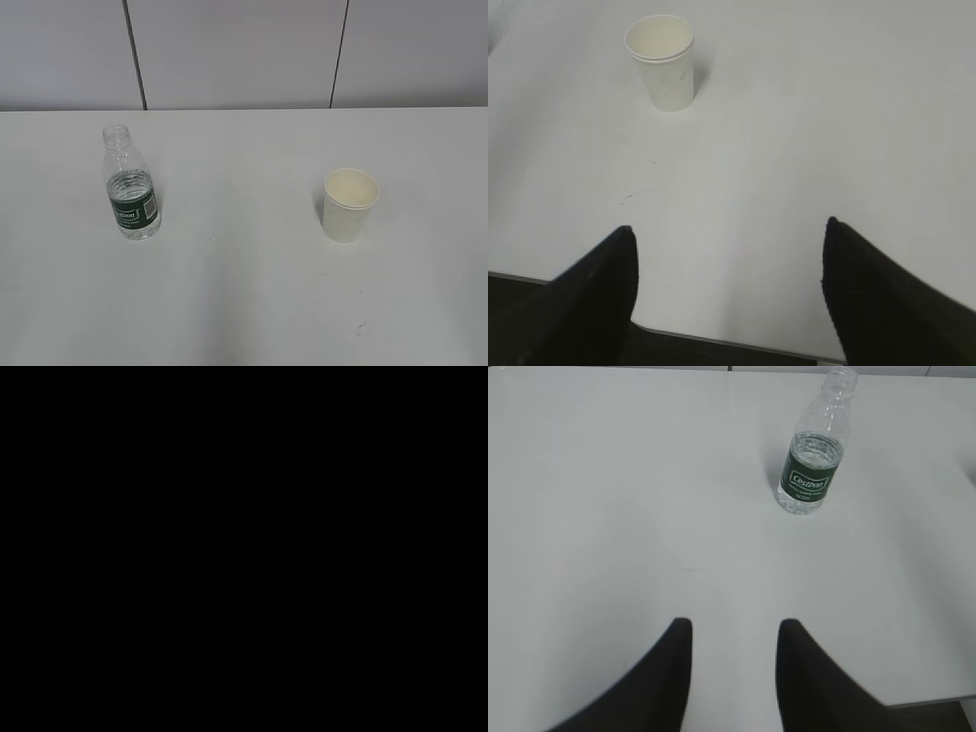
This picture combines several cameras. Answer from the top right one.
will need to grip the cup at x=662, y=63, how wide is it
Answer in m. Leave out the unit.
0.062
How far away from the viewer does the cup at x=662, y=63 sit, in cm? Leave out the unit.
38.4
